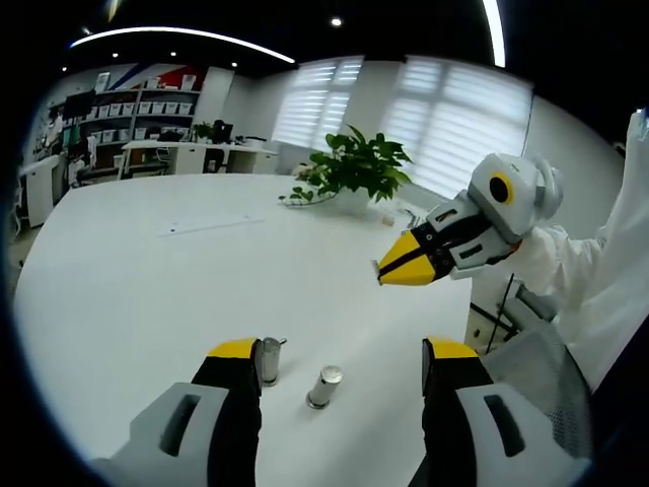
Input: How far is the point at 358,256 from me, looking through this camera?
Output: 551 mm, roughly.
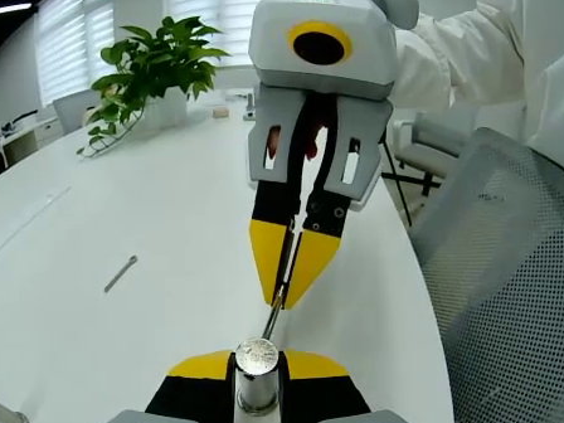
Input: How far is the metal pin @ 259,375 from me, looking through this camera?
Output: 101 mm, roughly.
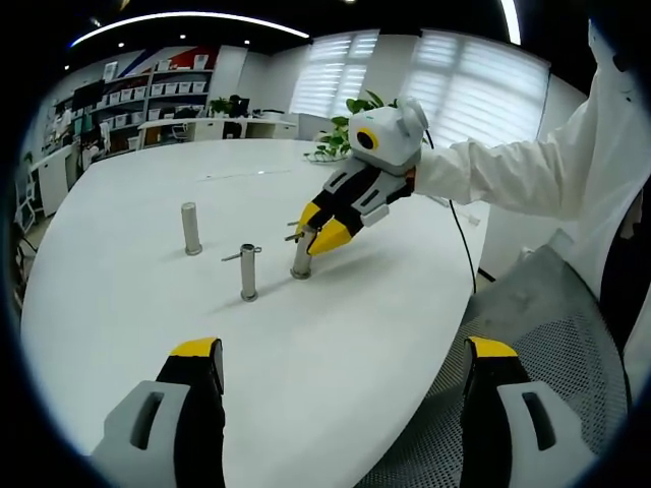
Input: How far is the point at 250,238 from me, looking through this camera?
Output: 294 mm, roughly.
